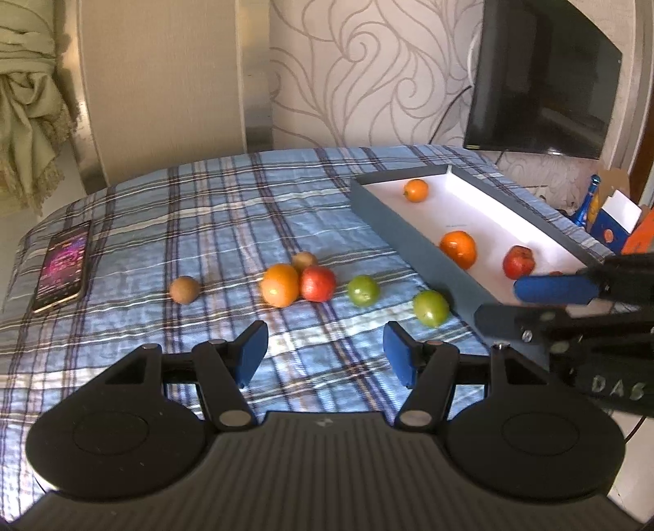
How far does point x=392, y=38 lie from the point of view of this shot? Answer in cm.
51.8 cm
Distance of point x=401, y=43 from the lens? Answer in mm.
530 mm
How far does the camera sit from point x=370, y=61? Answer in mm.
542 mm
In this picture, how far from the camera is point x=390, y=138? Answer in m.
0.673 m
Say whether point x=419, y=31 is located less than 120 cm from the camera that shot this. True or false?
true
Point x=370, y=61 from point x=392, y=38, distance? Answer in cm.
7.6 cm
